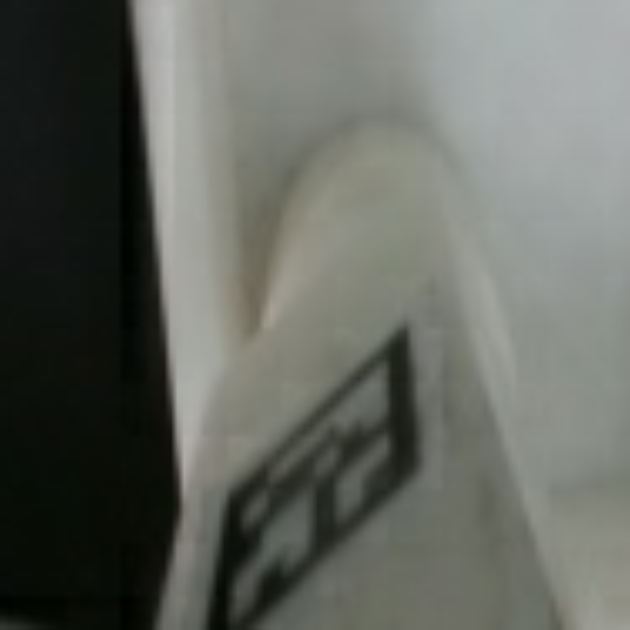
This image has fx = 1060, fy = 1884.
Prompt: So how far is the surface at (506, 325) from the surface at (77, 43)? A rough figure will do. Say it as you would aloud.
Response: sixty-three millimetres

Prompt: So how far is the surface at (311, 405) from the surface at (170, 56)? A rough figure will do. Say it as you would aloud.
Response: thirty-two millimetres

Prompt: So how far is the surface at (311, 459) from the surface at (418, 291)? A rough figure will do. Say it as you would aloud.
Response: sixteen millimetres

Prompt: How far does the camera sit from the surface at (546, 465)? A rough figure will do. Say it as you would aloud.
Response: one hundred fifty-five millimetres

